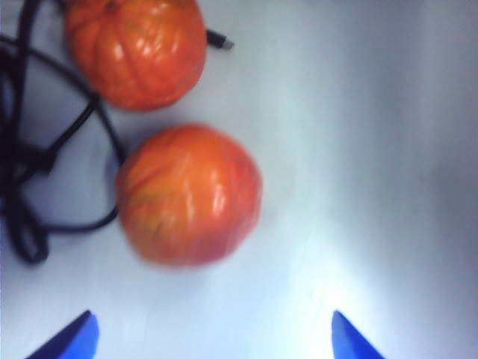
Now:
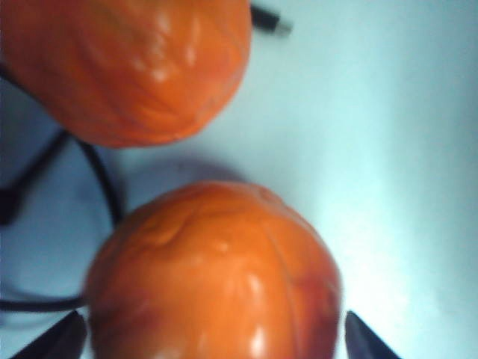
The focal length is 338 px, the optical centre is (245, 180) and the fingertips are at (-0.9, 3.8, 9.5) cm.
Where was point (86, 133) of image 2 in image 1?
[116, 95]
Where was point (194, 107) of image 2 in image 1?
[175, 80]
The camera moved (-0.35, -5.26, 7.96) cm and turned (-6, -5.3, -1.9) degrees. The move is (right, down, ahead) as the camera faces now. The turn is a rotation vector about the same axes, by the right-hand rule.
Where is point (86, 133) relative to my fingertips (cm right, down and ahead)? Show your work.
Same point in image 1: (116, 95)
Lens distortion: small
Without the rotation = (116, 95) rotated by (6, 5.3, 1.9) degrees = (151, 56)
Parallax in y = 56 - 133 = -77 px
Pixels from centre = 56 - 180 = -124 px
Depth = (focal length · move down - pixels from centre · move ahead) / parallax = (338 · (-5.26) - (-124) · 7.96) / (-77) = (-1777.88 - (-987.04)) / (-77) = -790.84 / (-77) = 10.3 cm
Right of the camera = (x - centre x) · depth / focal length = (86 - 245) · 10.3 / 338 = -4.8 cm
Down from the camera = (y - centre y) · depth / focal length = (133 - 180) · 10.3 / 338 = -1.4 cm
From the fingertips = (right, down, depth) - fingertips = (-4.8, -1.4, 10.3) - (-0.9, 3.8, 9.5) = (-3.9, -5.2, 0.8) cm
Would the fingertips close on that exact spot? no
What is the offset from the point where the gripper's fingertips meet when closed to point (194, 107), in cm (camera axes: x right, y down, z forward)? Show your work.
Same point in image 1: (175, 80)
Lens distortion: small
Without the rotation = (175, 80) rotated by (6, 5.3, 1.9) degrees = (209, 40)
Parallax in y = 40 - 107 = -67 px
Pixels from centre = 40 - 180 = -140 px
Depth = (focal length · move down - pixels from centre · move ahead) / parallax = (338 · (-5.26) - (-140) · 7.96) / (-67) = (-1777.88 - (-1114.4)) / (-67) = -663.48 / (-67) = 9.9 cm
Right of the camera = (x - centre x) · depth / focal length = (194 - 245) · 9.9 / 338 = -1.5 cm
Down from the camera = (y - centre y) · depth / focal length = (107 - 180) · 9.9 / 338 = -2.1 cm
From the fingertips = (right, down, depth) - fingertips = (-1.5, -2.1, 9.9) - (-0.9, 3.8, 9.5) = (-0.6, -5.9, 0.4) cm
Would the fingertips close on that exact spot? no
